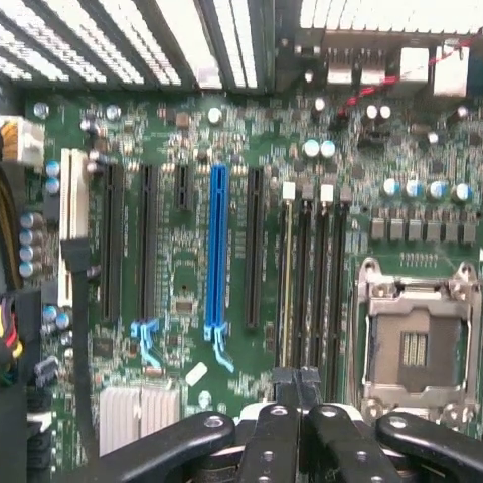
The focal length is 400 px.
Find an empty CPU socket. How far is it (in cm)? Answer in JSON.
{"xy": [416, 342], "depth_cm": 23.0}
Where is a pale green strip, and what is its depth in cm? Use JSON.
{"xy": [287, 272], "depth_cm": 22.8}
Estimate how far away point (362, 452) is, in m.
0.086
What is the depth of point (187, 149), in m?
0.230
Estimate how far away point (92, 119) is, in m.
0.229
